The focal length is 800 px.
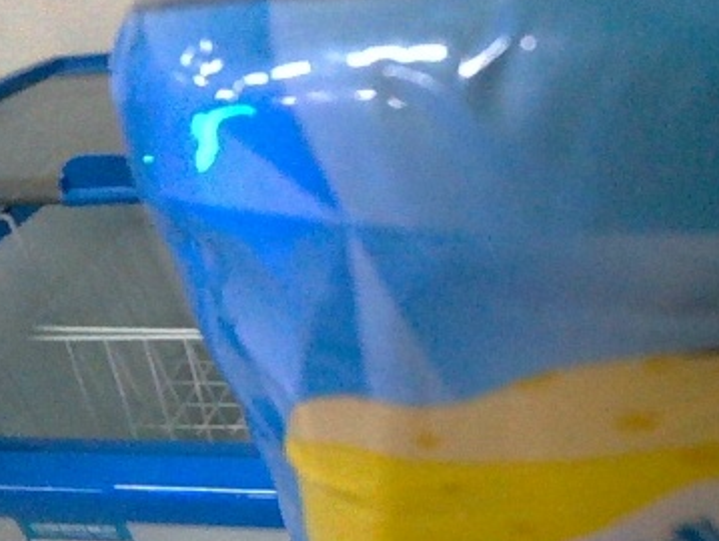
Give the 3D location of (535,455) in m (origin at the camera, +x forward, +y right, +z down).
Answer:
(0.076, 0.017, 0.018)

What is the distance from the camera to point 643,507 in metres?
0.070

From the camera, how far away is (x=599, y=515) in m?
0.069

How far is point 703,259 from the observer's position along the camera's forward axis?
0.103 m

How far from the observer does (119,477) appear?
447 millimetres

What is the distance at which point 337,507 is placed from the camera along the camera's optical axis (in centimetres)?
8.2

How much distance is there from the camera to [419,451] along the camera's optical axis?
0.083m

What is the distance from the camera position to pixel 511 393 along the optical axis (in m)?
0.085

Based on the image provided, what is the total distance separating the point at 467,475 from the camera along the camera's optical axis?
0.076 m

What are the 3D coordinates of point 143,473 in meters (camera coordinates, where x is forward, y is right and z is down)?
(0.445, -0.115, 0.110)

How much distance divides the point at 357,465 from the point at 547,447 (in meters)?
0.021

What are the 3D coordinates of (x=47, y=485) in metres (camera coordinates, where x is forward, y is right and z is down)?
(0.455, -0.167, 0.117)

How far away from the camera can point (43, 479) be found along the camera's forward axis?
458mm
